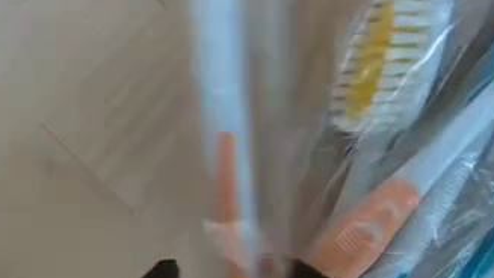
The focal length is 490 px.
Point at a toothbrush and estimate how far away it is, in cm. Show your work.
Position in the image: (385, 74)
Edges: (337, 70), (422, 109)
Size in pixels = sqrt((422 - 337)^2 + (109 - 70)^2) = 94 px
Physical size ≈ 1.8 cm
Depth = focal length * physical size / size in pixels = 490 * 1.8 / 94 = 9.4 cm
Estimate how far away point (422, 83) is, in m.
0.094
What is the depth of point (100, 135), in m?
0.116
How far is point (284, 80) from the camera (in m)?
0.100
